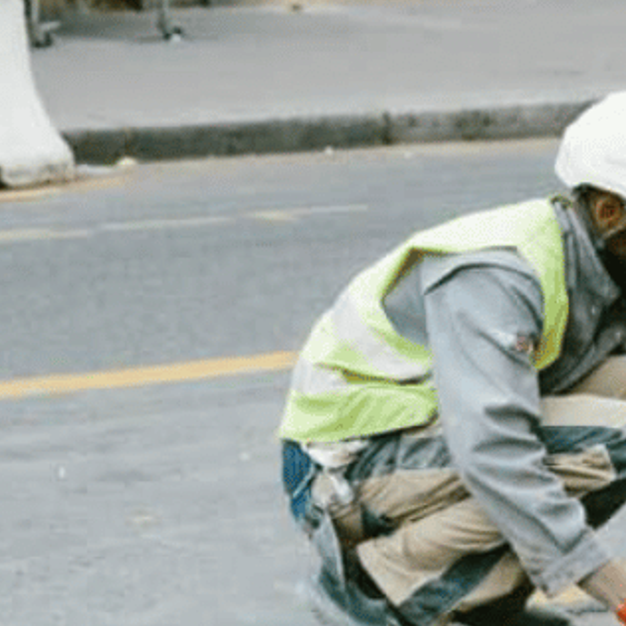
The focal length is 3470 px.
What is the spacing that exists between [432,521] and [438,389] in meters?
0.28

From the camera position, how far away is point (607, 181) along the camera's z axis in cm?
543

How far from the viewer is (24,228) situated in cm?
1126

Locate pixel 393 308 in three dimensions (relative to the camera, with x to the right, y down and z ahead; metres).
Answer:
(0.13, -0.01, 5.61)

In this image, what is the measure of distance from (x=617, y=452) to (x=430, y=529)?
0.32m

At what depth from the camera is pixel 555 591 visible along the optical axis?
5.27 metres

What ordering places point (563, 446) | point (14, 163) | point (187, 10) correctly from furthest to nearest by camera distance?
point (187, 10), point (14, 163), point (563, 446)

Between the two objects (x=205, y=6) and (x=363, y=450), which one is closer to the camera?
(x=363, y=450)

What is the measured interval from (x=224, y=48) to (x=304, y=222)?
5.29 metres

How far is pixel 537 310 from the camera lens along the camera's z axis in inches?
214

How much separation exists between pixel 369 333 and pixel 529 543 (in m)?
0.49

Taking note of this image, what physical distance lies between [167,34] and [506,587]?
11406 millimetres

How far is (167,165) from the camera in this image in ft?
43.8

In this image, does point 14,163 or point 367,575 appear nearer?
point 367,575

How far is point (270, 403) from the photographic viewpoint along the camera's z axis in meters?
8.20

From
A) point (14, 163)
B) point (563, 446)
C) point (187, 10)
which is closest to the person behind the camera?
point (563, 446)

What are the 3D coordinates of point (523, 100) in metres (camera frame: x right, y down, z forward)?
(0.87, -0.88, 14.31)

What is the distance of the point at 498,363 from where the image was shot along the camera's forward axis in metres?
5.30

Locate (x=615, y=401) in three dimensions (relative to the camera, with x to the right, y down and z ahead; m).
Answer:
(0.49, 0.14, 5.60)

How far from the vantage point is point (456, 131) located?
14.1m

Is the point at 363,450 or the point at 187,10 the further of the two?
the point at 187,10

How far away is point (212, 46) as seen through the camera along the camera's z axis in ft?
54.3

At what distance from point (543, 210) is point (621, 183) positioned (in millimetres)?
193
